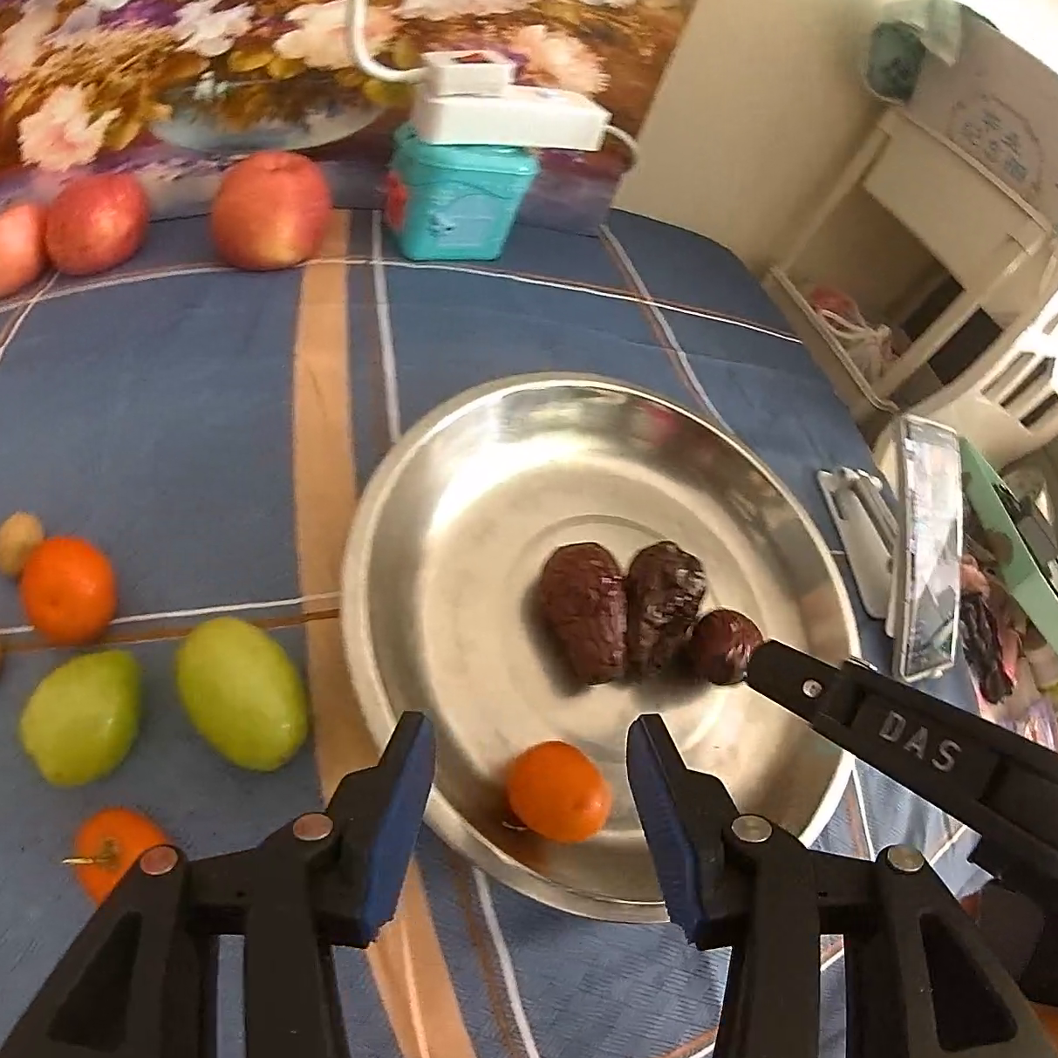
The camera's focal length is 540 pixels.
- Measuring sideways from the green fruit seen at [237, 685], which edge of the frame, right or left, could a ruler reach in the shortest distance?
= left
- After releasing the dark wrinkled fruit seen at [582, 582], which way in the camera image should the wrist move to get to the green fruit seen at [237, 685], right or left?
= left
